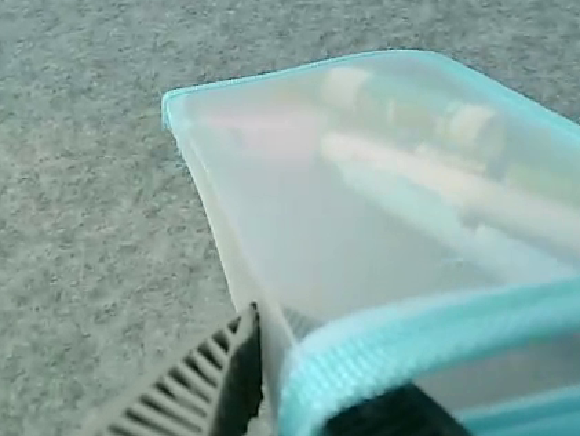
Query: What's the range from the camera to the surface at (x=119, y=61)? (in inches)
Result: 12.0 in
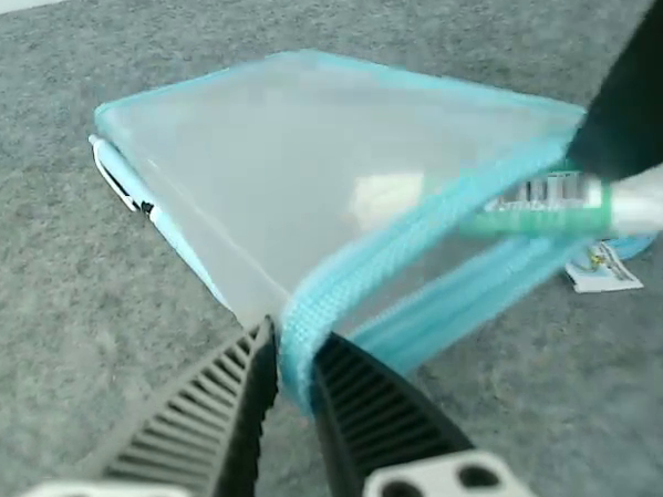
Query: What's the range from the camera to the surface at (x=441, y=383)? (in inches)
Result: 7.1 in
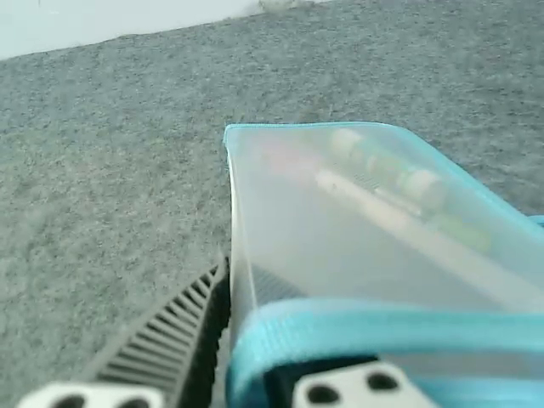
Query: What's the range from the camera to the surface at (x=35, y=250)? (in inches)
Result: 9.2 in
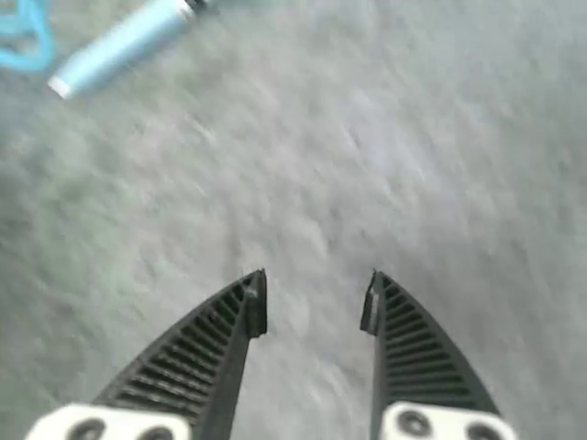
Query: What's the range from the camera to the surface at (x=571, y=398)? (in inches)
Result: 7.4 in
